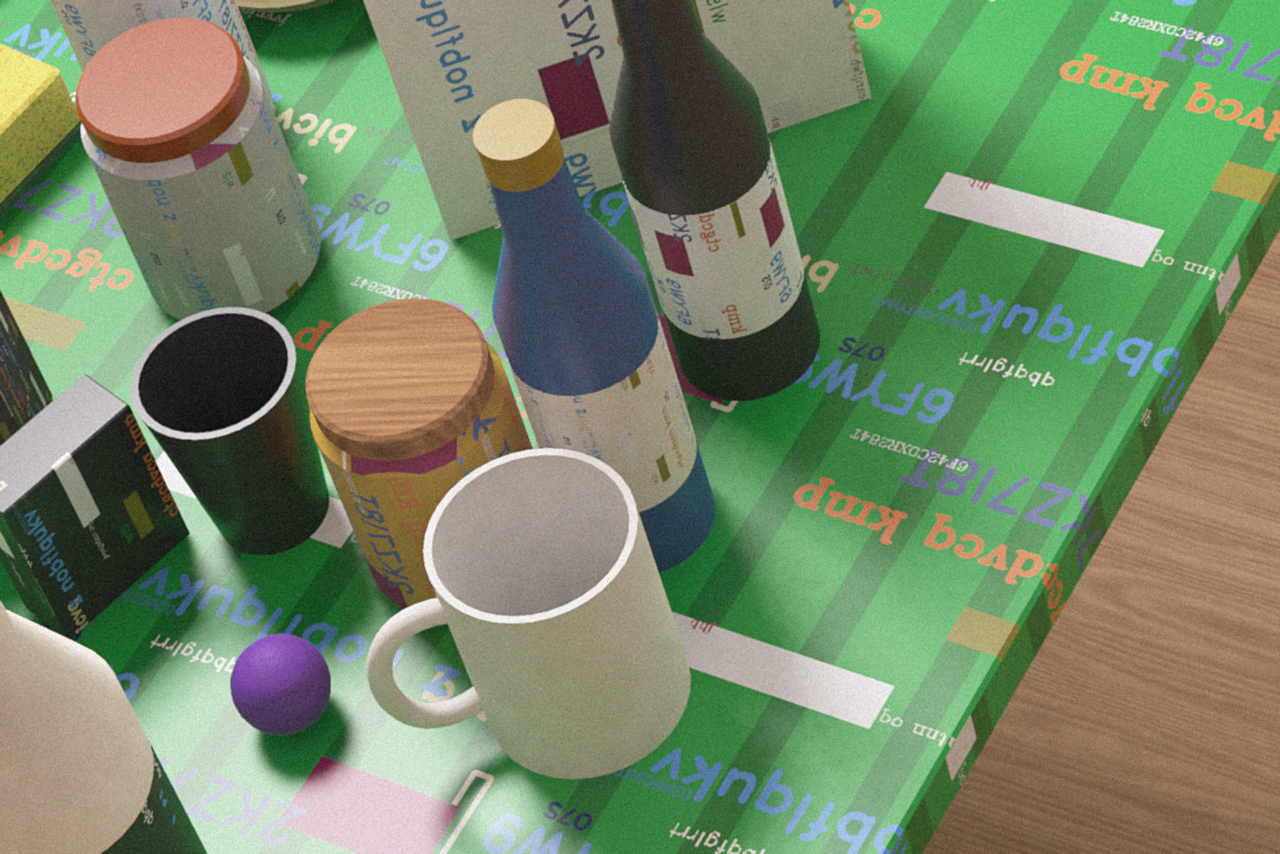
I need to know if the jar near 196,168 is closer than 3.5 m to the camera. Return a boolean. true
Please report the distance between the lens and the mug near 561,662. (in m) 1.51 m
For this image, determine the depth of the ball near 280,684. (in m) 1.58 m
